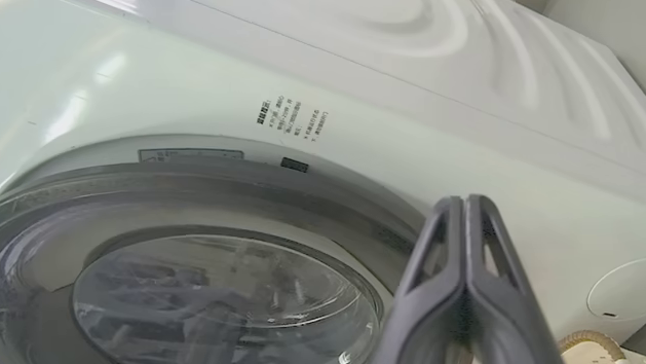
Range to the surface at 392,129?
=> 401 mm.
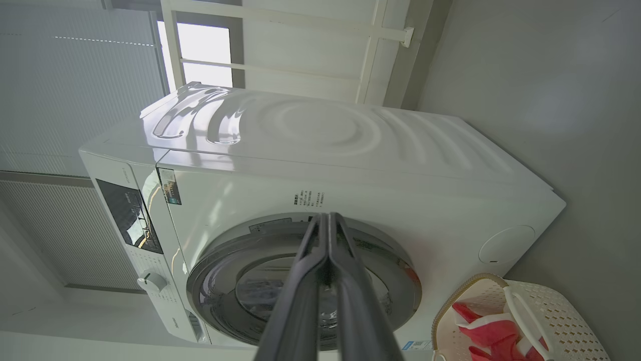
Range to the surface at 200,163?
=> 395 mm.
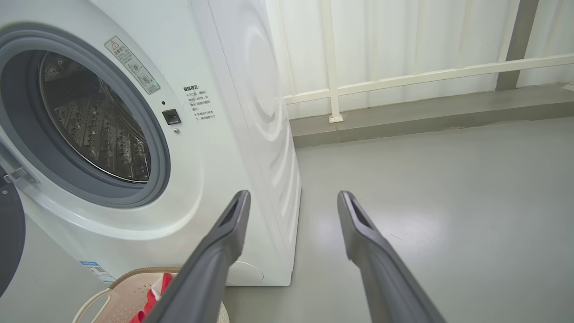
Range to the surface at 463,68?
=> 1061 mm.
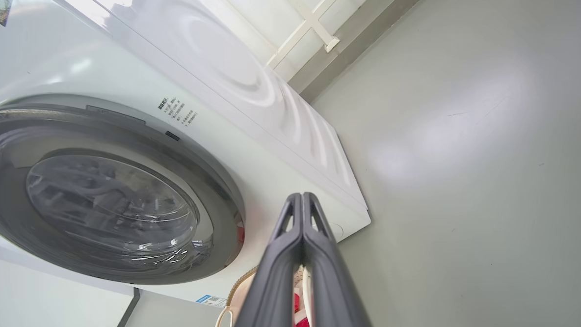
Range to the surface at 196,115?
=> 367 mm.
